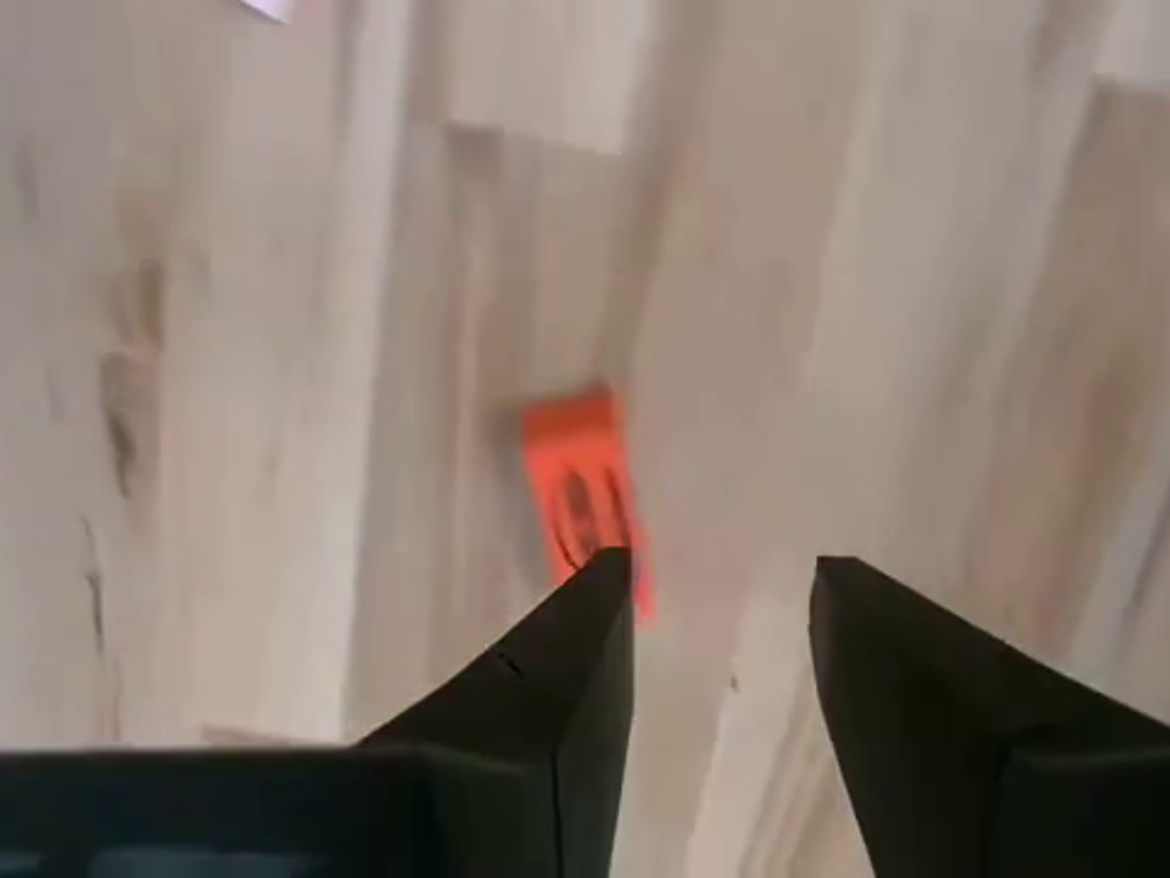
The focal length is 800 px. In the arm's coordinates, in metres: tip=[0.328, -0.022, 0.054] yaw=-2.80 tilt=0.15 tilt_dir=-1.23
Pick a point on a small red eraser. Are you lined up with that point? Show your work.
Small red eraser: at (588, 498)
Where the gripper would land: (703, 469)
Offset right in the picture ≈ -0.025 m
Offset up in the picture ≈ -0.006 m
Picture right, in the arm's axes = (cos(yaw), sin(yaw)) = (cos(-2.80), sin(-2.80)) = (-0.942, -0.335)
Picture up, in the arm's axes = (-sin(yaw), cos(yaw)) = (0.335, -0.942)
Move = offset right × picture right + offset up × picture up = -0.025 × (-0.942, -0.335) + (-0.006) × (0.335, -0.942) = (0.022, 0.014) m
Target = tip + move = (0.328, -0.022) + (0.022, 0.014) = (0.350, -0.008) m
Distance to move = √(0.022² + 0.014²) = 0.026 m
Lined up (within 0.02 m)? 0.026 ≥ 0.02, so no
